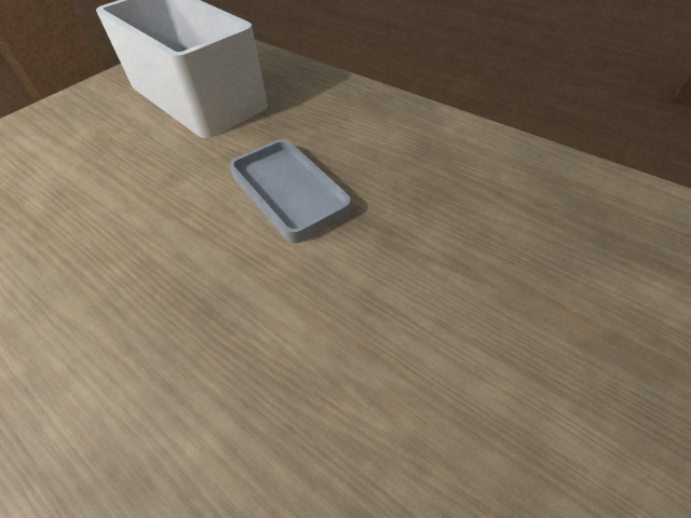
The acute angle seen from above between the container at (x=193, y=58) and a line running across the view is 45 deg.
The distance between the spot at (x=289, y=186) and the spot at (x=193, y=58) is 4.8 inches.
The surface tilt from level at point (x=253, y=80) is 90 deg.
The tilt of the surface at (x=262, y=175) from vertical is 90 deg.
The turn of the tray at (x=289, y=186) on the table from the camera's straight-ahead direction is 34 deg.
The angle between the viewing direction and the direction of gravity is 38 deg.
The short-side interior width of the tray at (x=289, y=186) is 1.9 inches.
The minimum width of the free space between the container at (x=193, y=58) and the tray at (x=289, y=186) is 2.2 inches.
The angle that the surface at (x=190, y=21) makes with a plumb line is 0 deg.
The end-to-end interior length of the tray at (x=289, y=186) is 3.6 inches.
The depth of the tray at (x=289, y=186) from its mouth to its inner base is 0.3 inches.
